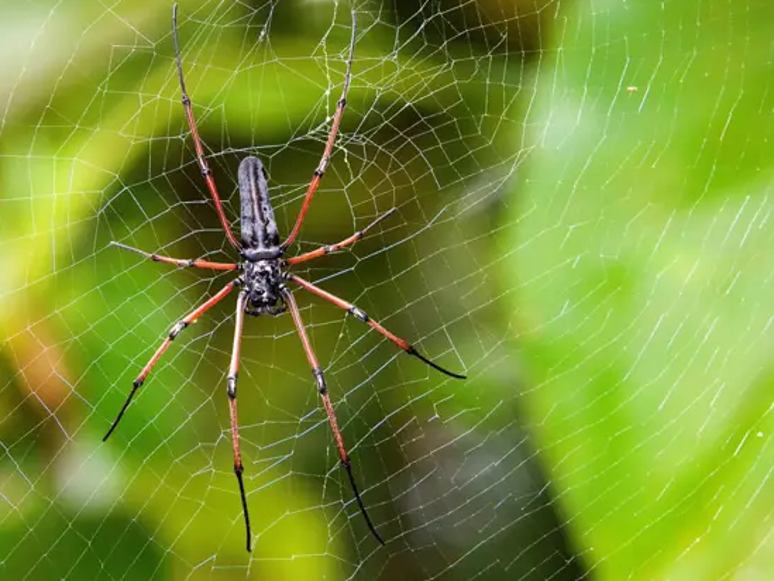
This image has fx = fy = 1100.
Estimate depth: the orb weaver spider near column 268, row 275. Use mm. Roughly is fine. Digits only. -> 294
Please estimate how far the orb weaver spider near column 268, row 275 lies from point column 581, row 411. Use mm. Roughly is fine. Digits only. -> 95
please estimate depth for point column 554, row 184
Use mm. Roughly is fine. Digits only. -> 244
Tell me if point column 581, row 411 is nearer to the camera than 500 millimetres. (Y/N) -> Y
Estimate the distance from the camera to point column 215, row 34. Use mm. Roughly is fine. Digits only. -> 271
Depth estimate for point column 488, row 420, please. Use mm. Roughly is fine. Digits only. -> 293
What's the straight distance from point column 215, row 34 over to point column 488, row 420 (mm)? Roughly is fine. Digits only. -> 123
